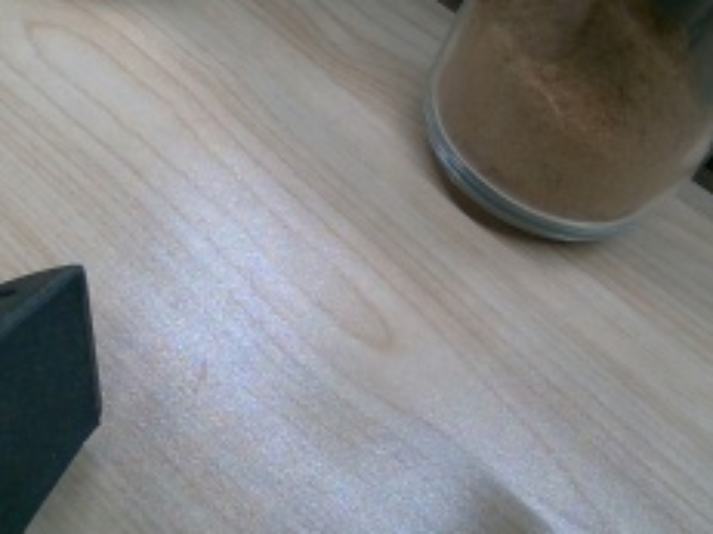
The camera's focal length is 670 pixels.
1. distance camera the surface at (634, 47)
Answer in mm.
109 mm
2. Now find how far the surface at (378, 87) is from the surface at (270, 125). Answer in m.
0.032 m
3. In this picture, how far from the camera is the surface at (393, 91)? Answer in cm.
16.5 cm
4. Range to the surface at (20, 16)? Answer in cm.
14.4 cm
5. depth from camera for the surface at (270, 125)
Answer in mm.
147 mm
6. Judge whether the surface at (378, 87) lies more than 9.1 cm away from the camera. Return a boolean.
True
